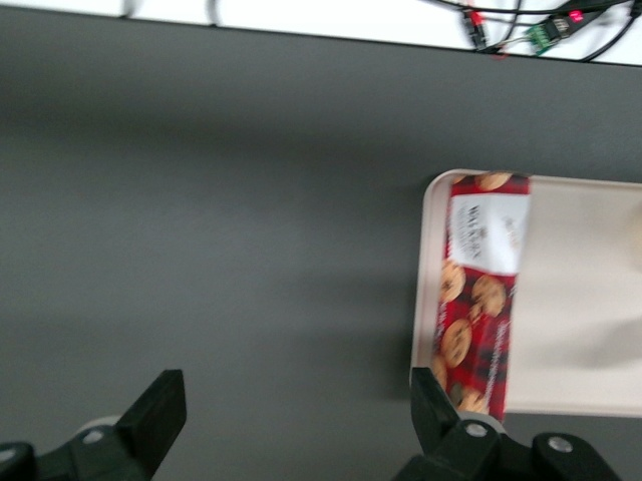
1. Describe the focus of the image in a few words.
Slightly soft and blurry
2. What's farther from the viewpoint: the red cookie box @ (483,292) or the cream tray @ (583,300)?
cream tray
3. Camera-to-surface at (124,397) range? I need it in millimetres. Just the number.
429
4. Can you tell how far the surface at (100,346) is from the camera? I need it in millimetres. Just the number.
426
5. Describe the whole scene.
A pair of black gripper fingers reaches in from the bottom over a plain dark grey surface. On the right, a red package with pictures of cookies lies in a cream tray that runs out of frame. Cables and a small green circuit board sit against a bright white area along the top edge.
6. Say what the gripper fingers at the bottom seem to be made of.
They seem to be made of black plastic, with metal screws.
